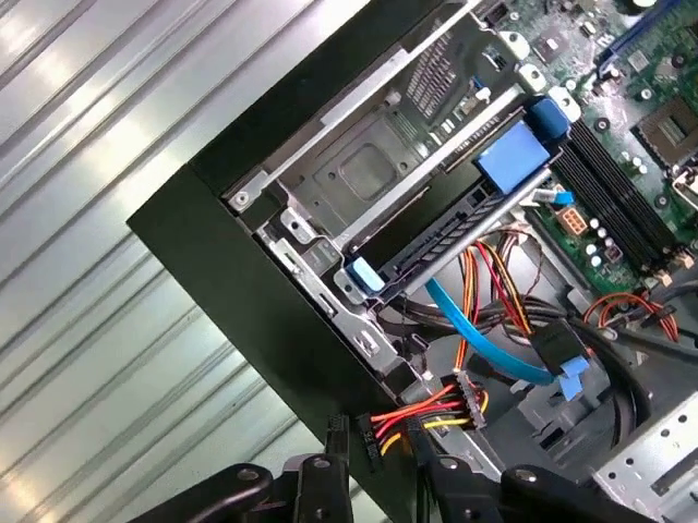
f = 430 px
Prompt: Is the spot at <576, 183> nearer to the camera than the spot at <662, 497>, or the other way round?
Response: Looks like the spot at <662, 497>.

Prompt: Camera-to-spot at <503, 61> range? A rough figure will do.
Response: It's 194 millimetres away.

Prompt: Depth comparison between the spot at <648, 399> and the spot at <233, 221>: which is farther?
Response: The spot at <648, 399> is the farther one.

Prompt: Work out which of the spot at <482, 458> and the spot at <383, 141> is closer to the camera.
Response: It looks like the spot at <482, 458> is nearer.

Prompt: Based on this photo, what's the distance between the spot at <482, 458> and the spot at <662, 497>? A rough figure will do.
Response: Around 88 millimetres.

